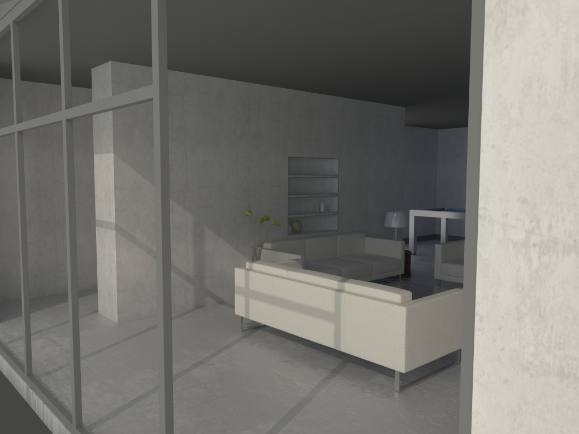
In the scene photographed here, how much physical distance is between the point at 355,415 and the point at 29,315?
2.28m

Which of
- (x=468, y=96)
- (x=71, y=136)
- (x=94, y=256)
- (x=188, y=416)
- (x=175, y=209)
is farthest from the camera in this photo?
(x=468, y=96)

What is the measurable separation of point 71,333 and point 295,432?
134 cm

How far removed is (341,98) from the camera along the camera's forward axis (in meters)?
6.80

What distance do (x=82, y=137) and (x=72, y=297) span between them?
3984 mm

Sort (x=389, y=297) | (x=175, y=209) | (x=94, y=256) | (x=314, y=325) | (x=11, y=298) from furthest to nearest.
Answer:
(x=94, y=256) > (x=11, y=298) > (x=175, y=209) > (x=314, y=325) > (x=389, y=297)

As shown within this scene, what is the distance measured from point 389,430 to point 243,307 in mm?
2008

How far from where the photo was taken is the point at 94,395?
327cm

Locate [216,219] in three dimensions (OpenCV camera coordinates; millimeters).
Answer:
(-813, 28, 5566)

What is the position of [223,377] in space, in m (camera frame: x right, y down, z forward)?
(-0.47, 1.14, 3.57)

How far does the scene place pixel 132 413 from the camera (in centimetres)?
302

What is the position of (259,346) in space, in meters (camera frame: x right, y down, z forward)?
(-0.25, 1.09, 4.21)

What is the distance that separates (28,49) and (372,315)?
3.59 metres

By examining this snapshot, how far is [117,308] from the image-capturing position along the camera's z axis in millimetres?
4874

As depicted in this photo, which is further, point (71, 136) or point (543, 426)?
point (71, 136)

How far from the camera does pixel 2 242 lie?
222 inches

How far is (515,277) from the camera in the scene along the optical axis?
89 cm

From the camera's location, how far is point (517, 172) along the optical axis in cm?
87

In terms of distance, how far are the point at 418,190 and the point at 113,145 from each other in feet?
25.2

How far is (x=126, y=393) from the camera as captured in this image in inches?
130

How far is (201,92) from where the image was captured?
5.35m

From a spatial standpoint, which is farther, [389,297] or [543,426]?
[389,297]

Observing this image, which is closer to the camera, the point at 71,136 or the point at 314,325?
the point at 71,136
